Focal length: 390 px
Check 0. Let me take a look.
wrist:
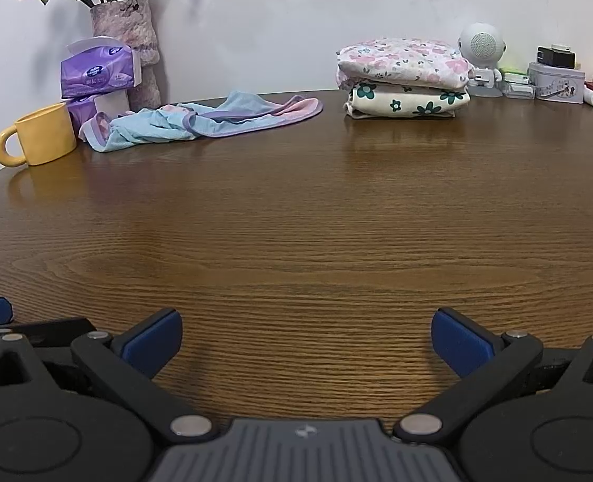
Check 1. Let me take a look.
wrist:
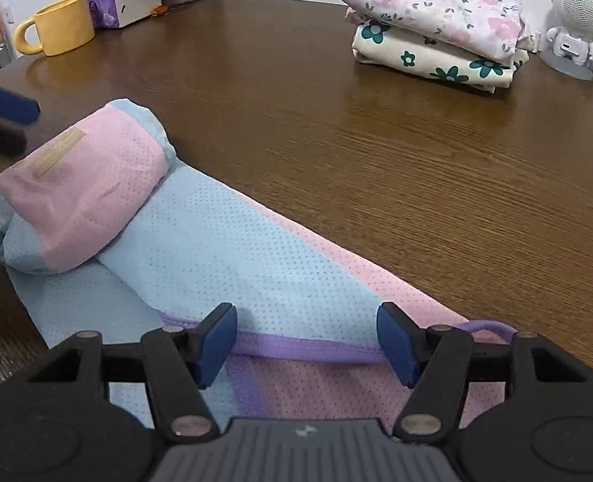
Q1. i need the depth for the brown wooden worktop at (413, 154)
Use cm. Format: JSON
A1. {"estimate_cm": 26.2}

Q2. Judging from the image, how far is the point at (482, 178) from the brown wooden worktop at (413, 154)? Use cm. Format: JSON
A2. {"estimate_cm": 5.2}

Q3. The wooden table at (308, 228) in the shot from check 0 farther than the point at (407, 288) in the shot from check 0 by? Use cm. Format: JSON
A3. {"estimate_cm": 6.6}

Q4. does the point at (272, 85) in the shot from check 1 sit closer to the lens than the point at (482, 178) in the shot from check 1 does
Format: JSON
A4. {"estimate": false}

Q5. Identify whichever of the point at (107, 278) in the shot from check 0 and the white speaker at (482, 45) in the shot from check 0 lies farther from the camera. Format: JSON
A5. {"estimate": "white speaker at (482, 45) in the shot from check 0"}

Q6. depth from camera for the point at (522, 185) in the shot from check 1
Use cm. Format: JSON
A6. {"estimate_cm": 23.6}

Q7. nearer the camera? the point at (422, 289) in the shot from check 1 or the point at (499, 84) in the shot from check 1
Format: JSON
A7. {"estimate": "point at (422, 289) in the shot from check 1"}

